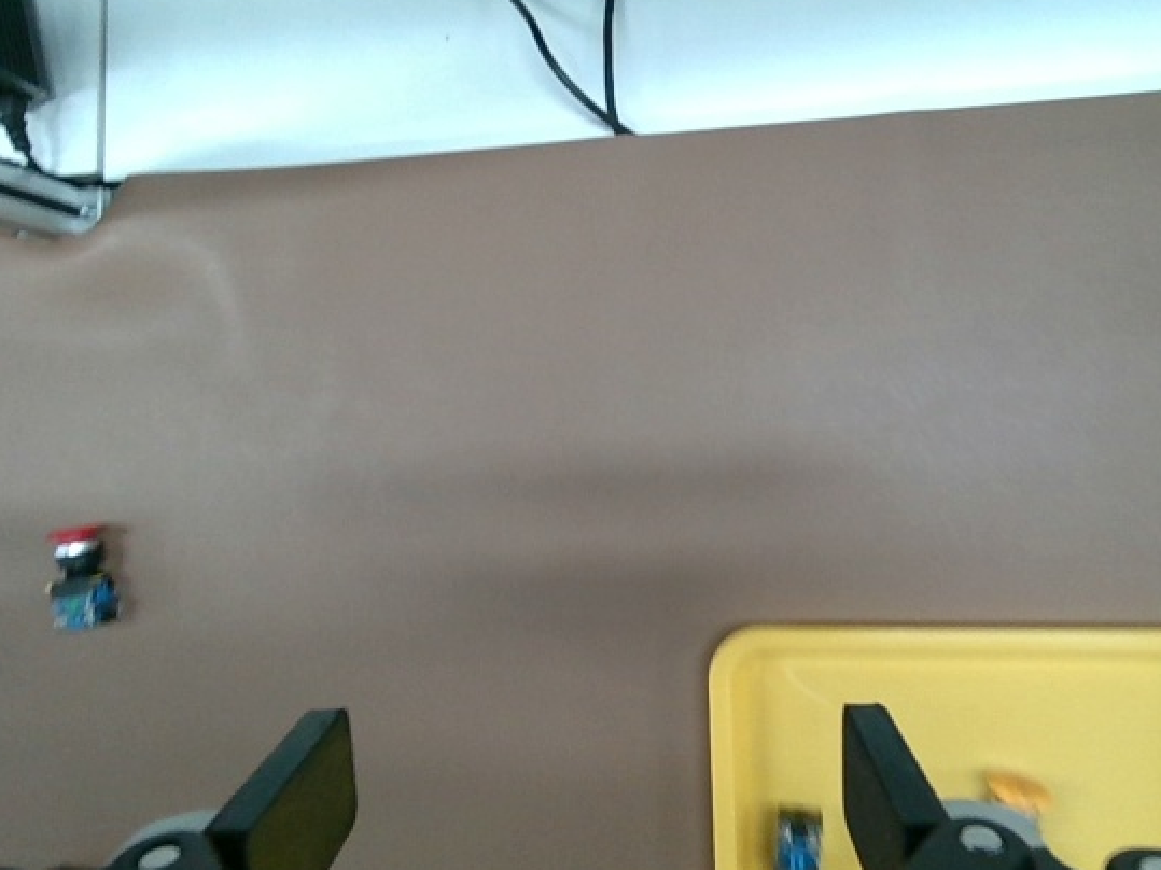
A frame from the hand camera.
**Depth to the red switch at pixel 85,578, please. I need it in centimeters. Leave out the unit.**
64.9

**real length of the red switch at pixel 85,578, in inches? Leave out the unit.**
3.0

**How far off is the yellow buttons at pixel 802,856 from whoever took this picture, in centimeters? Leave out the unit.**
52.5

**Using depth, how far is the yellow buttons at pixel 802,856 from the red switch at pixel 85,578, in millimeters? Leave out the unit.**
576

